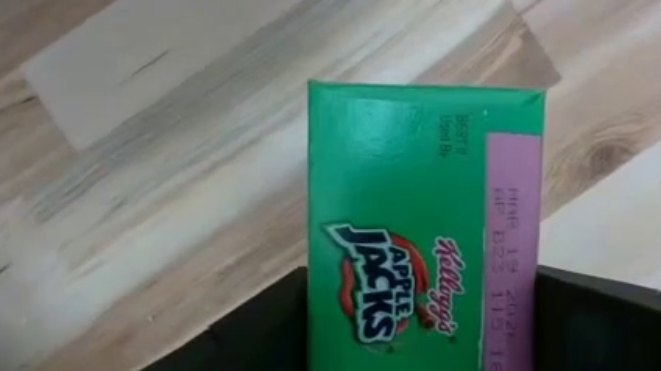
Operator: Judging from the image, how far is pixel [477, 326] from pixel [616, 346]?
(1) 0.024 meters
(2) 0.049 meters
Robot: (1) 0.024 meters
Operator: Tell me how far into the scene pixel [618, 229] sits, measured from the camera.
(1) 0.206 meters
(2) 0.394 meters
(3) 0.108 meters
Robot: (1) 0.206 meters
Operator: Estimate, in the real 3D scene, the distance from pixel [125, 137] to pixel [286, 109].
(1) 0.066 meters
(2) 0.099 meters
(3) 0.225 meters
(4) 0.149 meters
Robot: (1) 0.066 meters
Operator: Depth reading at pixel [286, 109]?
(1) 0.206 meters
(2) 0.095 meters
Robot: (1) 0.206 meters
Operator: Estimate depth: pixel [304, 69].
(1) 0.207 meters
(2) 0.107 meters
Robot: (1) 0.207 meters
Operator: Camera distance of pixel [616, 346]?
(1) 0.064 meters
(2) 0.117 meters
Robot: (1) 0.064 meters
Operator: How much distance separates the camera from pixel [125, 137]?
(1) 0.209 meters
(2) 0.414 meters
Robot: (1) 0.209 meters
